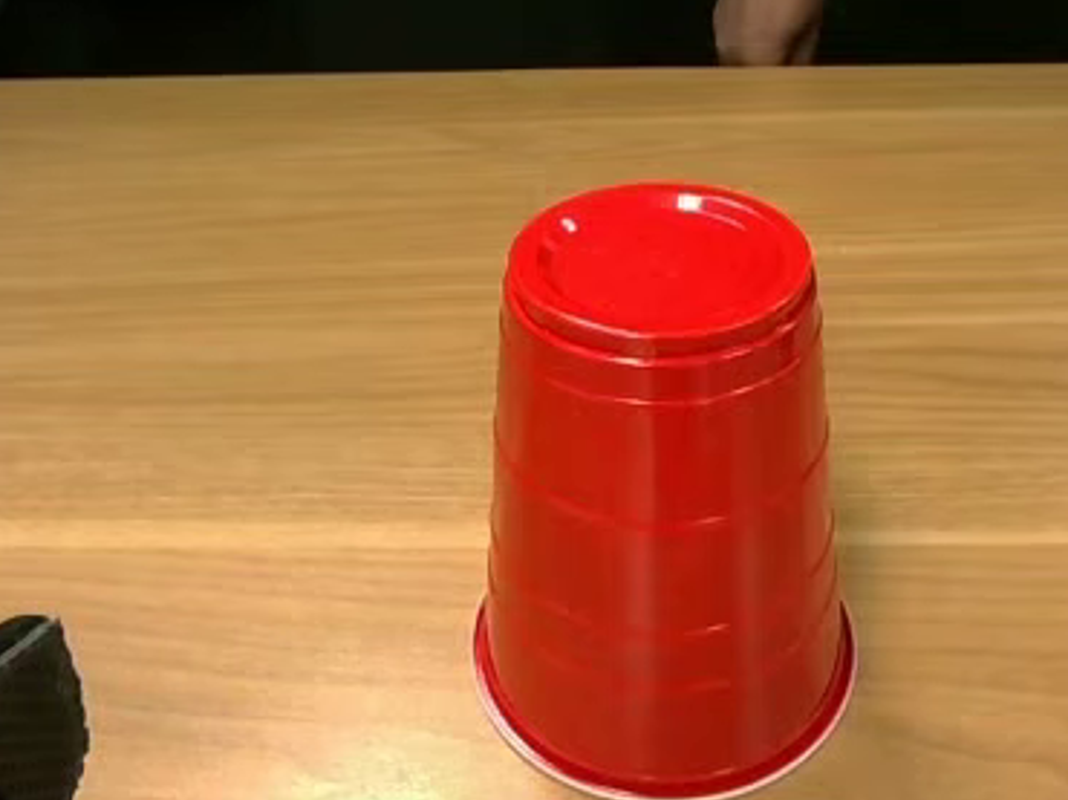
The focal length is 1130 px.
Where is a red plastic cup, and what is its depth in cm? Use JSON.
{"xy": [665, 645], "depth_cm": 23.5}
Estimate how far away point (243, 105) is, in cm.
58.9
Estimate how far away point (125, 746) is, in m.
0.27
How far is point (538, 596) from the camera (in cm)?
24.2
